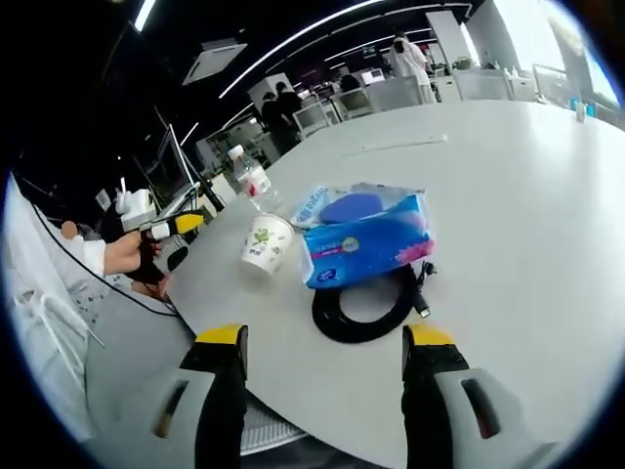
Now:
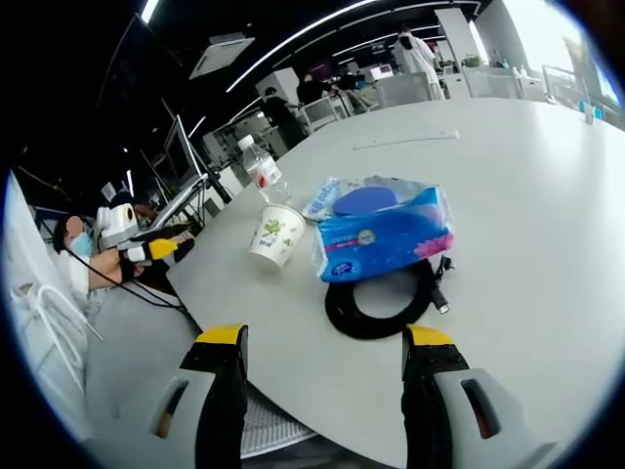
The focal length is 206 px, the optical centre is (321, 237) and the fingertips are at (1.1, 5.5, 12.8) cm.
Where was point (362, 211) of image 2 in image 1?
[348, 218]
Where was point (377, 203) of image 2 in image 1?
[364, 210]
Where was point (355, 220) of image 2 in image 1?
[340, 228]
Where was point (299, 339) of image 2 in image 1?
[288, 344]
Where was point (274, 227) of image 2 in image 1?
[263, 236]
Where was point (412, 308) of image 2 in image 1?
[395, 312]
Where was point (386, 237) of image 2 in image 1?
[369, 245]
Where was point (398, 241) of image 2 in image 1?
[381, 248]
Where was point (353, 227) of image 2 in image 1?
[337, 235]
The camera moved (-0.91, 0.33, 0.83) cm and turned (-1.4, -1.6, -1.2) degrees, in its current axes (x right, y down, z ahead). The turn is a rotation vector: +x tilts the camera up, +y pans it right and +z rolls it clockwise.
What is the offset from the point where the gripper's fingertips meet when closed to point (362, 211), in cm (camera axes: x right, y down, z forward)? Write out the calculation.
Same point in image 1: (348, 218)
Lens distortion: small
With the camera's turn undone = (348, 218) rotated by (1.4, 1.6, 1.2) degrees = (354, 213)
Shift in x = 354 - 362 = -8 px, too small to triangulate
Depth by eye ≈ 28.7 cm
Right of the camera ≈ 5.9 cm
Down from the camera ≈ -3.7 cm
From the fingertips = (right, down, depth) - fingertips = (5.9, -3.7, 28.7) - (1.1, 5.5, 12.8) = (4.8, -9.2, 15.9) cm
Between the fingers? no
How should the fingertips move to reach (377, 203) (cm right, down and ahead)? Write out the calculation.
Same point in image 1: (364, 210)
Lens distortion: small
With the camera's turn undone = (364, 210) rotated by (1.4, 1.6, 1.2) degrees = (371, 206)
Shift in x = 371 - 377 = -6 px, too small to triangulate
Depth by eye ≈ 28.4 cm
Right of the camera ≈ 8.1 cm
Down from the camera ≈ -4.8 cm
From the fingertips = (right, down, depth) - fingertips = (8.1, -4.8, 28.4) - (1.1, 5.5, 12.8) = (7.0, -10.3, 15.6) cm
Between the fingers? no
